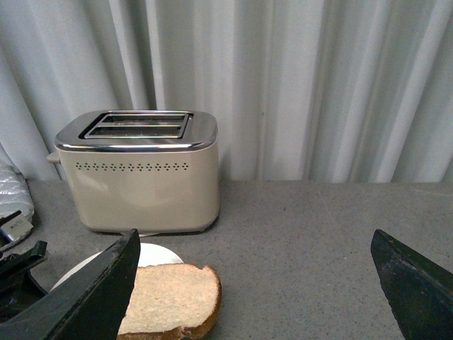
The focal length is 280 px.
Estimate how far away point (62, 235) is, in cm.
50.4
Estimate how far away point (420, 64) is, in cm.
52.7
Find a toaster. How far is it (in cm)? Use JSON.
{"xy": [138, 173], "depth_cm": 42.4}
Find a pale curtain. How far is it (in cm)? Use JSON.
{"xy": [318, 85], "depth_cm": 58.1}
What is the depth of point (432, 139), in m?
0.628
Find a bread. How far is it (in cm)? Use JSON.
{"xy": [170, 301], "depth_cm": 32.0}
